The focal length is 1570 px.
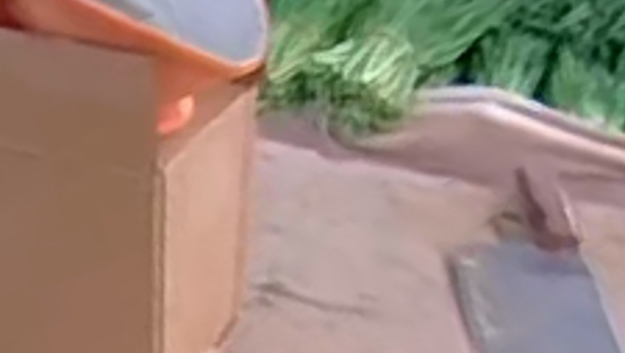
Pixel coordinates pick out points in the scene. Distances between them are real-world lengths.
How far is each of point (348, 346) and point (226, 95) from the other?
17.6 centimetres

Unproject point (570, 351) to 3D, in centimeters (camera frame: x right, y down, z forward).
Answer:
(15.2, 10.3, 92.7)

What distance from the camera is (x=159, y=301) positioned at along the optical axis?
0.812 meters

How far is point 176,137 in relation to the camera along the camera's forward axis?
0.839 meters

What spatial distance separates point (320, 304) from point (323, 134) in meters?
0.715

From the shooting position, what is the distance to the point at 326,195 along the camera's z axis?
45.50 inches

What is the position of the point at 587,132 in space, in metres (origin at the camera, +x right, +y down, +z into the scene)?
(0.278, -0.045, 1.604)

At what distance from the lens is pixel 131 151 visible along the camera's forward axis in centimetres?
78.2

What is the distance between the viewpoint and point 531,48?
1.750m

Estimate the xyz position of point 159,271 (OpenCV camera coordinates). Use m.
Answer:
(-0.079, 0.049, 0.807)

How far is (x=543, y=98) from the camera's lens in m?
1.702

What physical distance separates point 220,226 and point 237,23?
5.54 inches

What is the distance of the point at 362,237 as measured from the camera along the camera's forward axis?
1.044m

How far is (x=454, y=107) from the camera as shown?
63.73 inches

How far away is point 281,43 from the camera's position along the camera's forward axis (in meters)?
1.717

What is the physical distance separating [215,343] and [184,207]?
109mm

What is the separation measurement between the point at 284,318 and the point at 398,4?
0.820 metres

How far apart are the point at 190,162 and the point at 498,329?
0.226 meters
